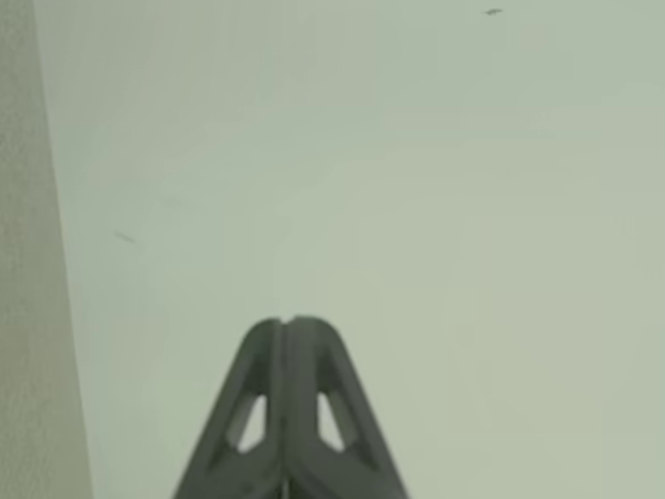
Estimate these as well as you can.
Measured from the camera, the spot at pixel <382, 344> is 639 millimetres away.
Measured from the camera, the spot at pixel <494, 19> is 533 millimetres away.
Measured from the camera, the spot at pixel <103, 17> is 523 millimetres away.
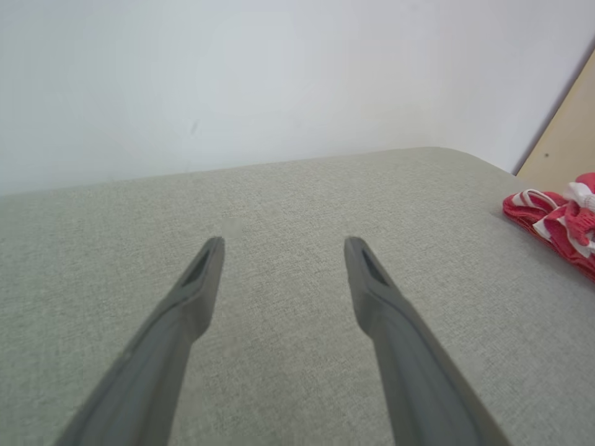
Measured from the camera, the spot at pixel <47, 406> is 113 millimetres away.
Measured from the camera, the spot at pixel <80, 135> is 353 millimetres away.
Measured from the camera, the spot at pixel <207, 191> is 287 millimetres away.
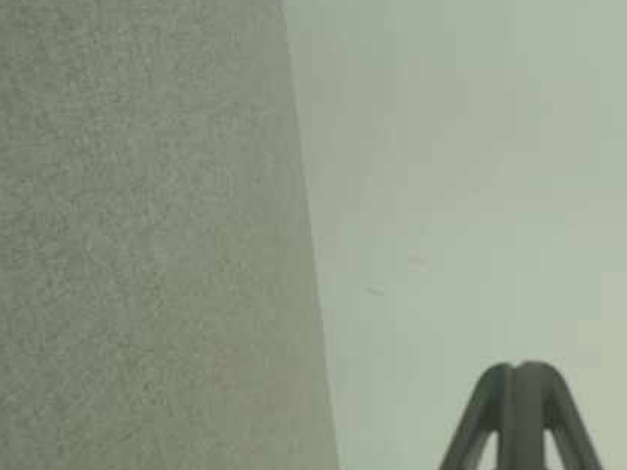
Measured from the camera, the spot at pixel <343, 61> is 545 millimetres away.
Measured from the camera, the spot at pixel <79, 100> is 217 millimetres away.
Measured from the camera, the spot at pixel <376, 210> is 582 millimetres away.
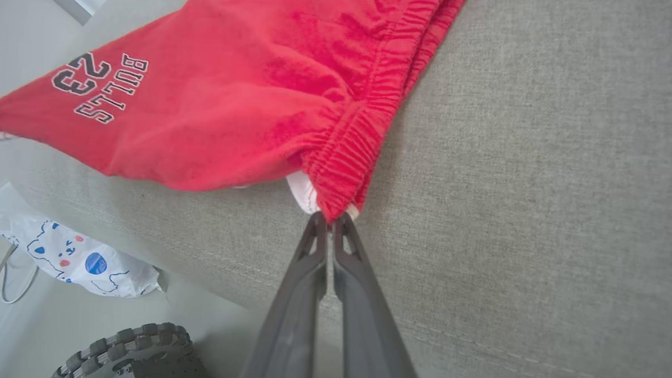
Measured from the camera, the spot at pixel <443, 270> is 122 millimetres away.
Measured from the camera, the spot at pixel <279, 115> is 147 millimetres away.
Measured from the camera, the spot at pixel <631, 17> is 127 millimetres away.
